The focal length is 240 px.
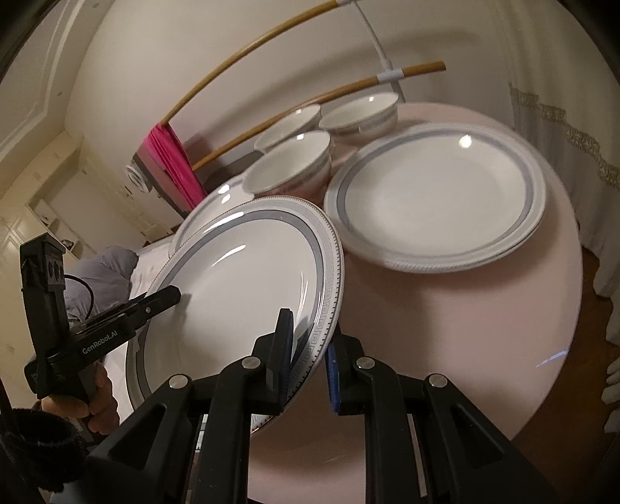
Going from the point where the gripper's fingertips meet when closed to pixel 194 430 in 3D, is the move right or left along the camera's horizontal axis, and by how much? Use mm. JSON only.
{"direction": "left", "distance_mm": 34}

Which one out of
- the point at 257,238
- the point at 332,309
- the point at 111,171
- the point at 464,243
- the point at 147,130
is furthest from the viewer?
the point at 111,171

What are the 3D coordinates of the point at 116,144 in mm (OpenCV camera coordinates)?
(-1933, -1138, 1674)

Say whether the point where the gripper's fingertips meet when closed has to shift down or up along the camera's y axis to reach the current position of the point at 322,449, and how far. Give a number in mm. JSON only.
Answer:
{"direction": "down", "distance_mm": 81}

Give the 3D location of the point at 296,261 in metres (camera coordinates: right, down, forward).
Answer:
(-0.005, 0.004, 0.142)

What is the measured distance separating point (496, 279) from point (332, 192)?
0.151m

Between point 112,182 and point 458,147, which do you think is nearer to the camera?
point 458,147

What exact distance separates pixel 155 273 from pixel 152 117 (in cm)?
142.1

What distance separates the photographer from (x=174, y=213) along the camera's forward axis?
8.066 feet

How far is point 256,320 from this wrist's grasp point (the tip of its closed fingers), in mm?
32

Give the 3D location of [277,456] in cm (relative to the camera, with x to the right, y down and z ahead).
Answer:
(-1.8, 13.4, 11.6)

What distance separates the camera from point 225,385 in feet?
0.199

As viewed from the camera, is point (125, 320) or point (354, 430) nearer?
point (354, 430)

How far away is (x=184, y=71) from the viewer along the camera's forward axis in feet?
3.576

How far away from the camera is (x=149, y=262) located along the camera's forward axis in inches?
42.07

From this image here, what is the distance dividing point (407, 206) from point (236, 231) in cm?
13.9

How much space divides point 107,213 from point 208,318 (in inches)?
144.76

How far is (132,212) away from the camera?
261.8 centimetres

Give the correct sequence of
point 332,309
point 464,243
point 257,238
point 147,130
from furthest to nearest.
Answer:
point 147,130 > point 257,238 > point 464,243 > point 332,309

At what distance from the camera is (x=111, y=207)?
2570 mm

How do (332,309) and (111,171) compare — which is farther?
(111,171)

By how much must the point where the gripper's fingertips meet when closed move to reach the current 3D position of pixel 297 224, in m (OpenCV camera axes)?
(-0.005, -0.056, 0.020)

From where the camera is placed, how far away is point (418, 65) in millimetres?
704

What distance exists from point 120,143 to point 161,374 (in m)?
2.612

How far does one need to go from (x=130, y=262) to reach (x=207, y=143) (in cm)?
105.7

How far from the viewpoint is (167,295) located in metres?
0.172

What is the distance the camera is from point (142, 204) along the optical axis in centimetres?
242.3
